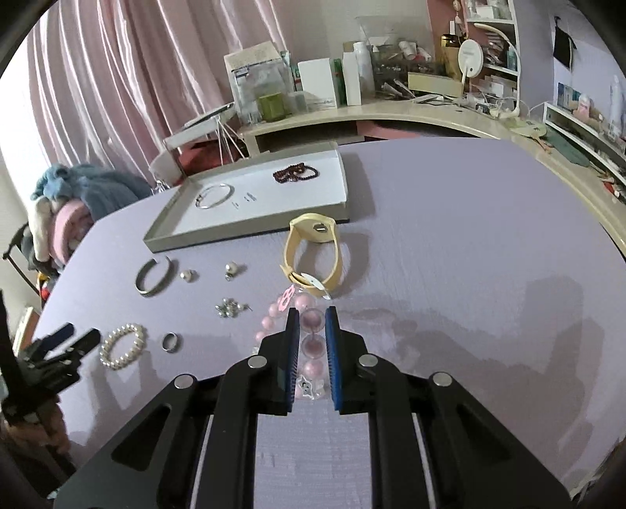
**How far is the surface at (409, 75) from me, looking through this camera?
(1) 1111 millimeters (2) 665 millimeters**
(2)

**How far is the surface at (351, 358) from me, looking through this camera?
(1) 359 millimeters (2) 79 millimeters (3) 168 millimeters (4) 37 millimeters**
(2)

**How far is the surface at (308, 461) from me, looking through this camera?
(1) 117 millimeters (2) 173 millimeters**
(1)

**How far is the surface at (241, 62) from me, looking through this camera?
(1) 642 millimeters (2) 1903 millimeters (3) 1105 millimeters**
(1)

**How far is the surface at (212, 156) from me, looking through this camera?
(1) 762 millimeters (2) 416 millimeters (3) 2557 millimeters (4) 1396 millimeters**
(1)

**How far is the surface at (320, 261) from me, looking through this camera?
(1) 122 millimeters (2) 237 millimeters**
(2)

